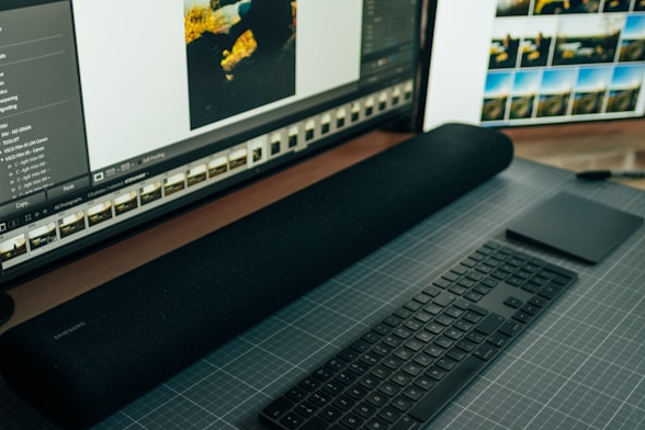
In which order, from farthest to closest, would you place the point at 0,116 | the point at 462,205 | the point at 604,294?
the point at 462,205 → the point at 604,294 → the point at 0,116

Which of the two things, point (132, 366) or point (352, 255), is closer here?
point (132, 366)

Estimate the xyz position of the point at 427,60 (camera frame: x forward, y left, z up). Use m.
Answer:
(1.17, -0.15, 0.22)

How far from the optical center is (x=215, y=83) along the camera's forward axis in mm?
847

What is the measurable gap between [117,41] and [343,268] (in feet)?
1.14

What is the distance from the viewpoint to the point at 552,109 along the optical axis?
4.20ft

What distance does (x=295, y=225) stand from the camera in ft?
2.86

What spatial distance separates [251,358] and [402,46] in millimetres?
538

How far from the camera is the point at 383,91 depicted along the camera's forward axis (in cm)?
111

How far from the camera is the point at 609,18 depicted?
1.24 meters

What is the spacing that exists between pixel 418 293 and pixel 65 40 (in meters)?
0.44

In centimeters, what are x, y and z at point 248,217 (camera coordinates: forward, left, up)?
(90, 8, 0)

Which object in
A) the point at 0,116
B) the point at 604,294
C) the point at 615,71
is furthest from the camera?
the point at 615,71

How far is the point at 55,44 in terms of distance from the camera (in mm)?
669

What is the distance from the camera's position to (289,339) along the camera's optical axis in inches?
31.0

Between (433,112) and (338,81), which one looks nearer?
(338,81)

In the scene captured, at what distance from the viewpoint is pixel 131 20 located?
730mm

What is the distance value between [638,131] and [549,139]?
16cm

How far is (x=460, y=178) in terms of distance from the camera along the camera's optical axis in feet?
3.49

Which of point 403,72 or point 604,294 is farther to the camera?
point 403,72

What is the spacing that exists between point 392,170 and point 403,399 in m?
0.39

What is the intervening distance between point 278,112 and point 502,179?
373 millimetres

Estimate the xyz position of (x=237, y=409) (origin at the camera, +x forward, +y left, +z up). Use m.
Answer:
(0.69, 0.07, -0.17)
